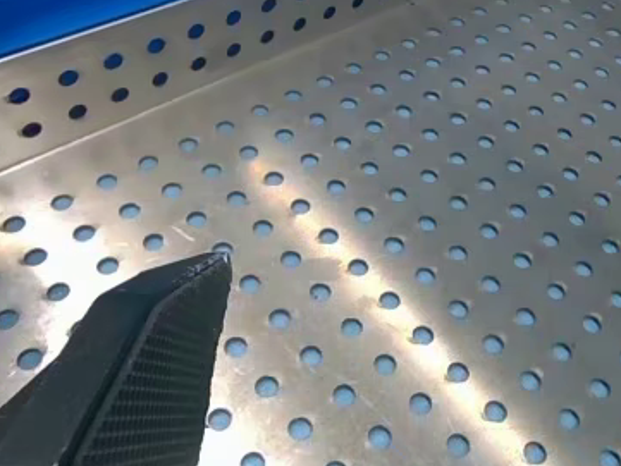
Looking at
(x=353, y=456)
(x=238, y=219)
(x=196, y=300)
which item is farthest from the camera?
(x=238, y=219)

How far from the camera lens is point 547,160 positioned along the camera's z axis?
27.1 centimetres

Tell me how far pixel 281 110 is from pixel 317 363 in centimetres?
11.1

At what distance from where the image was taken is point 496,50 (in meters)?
0.310

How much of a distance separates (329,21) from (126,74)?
0.096m

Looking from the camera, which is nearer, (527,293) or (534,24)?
(527,293)

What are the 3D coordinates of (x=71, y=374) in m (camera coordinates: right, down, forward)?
(-0.023, 0.014, 0.069)

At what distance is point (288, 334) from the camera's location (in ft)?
0.722

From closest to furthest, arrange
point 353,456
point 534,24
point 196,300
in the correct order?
point 196,300 → point 353,456 → point 534,24

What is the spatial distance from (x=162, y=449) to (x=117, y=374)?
0.013m

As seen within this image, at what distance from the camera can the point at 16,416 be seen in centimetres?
6.5

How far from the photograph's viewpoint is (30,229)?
0.240 m

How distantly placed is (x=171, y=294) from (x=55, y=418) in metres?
0.021

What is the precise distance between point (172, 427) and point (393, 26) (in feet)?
0.881

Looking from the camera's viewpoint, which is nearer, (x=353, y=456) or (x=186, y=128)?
(x=353, y=456)

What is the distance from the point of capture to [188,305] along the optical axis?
0.086m

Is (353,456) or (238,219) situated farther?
(238,219)

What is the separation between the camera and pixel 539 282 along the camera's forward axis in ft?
0.773

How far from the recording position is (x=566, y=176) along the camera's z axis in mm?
269

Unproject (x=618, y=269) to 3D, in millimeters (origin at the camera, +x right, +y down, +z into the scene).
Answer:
(113, 13, 241)

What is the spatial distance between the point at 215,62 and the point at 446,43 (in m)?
0.108

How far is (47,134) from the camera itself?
0.830 feet

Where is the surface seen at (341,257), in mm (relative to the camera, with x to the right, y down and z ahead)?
(11, 8, 238)
